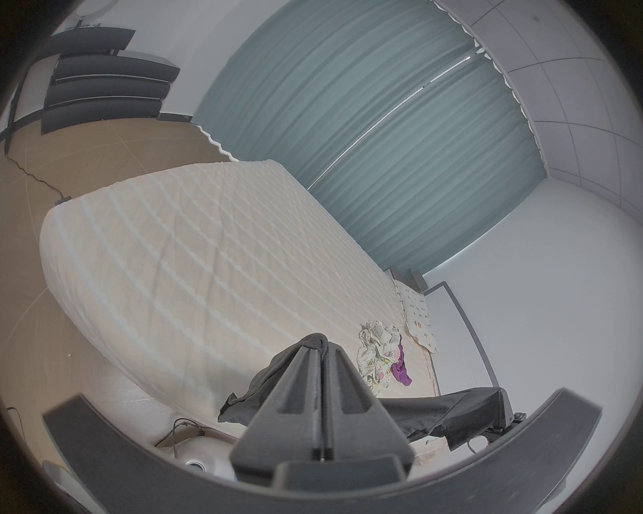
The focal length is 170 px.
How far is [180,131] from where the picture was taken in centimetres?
122.9

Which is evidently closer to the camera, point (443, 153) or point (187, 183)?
point (187, 183)

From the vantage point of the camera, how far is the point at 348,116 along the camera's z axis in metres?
1.297

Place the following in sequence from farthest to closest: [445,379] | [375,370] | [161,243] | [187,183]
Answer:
[445,379]
[375,370]
[187,183]
[161,243]

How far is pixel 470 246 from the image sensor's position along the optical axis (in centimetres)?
164.2

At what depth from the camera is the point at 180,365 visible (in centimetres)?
22.9

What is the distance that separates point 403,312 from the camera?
1.341 metres

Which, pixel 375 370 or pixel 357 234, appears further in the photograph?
pixel 357 234

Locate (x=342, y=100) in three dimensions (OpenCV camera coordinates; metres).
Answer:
(0.201, -1.410, 1.230)

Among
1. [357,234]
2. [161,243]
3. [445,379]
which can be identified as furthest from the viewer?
[357,234]

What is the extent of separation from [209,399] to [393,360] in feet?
2.137

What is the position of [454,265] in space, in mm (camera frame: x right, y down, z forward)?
(1536, 98, 1684)

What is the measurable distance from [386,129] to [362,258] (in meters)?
1.202

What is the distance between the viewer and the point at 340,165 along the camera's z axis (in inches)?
60.57

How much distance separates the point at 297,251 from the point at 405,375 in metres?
0.806

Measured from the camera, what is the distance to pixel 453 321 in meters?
1.264

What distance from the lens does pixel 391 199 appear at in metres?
1.624

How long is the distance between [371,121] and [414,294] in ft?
5.611

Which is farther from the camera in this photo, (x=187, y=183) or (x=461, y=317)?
(x=461, y=317)

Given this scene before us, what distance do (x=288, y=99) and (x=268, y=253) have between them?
1637 mm

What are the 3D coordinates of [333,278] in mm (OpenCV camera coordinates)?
(62, 106, 846)

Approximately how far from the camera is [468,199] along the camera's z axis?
57.09 inches

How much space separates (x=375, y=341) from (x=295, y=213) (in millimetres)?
772
